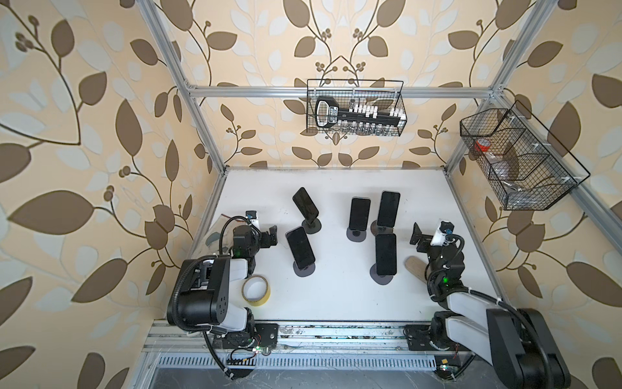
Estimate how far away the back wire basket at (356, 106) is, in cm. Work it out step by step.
Edges: (356, 134), (357, 79)
Physical span ≈ 21.7 cm
Apparent span = √((357 − 356)² + (134 − 79)²) = 55 px
Focal length ≈ 240 px
Depth = focal length × physical span ÷ apparent span = 240 × 21.7 ÷ 55 = 94.7 cm
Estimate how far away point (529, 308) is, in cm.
46.3
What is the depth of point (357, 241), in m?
0.97
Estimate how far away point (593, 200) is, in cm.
57.9
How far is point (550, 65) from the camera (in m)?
0.72
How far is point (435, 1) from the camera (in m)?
0.72
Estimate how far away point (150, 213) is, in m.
0.78
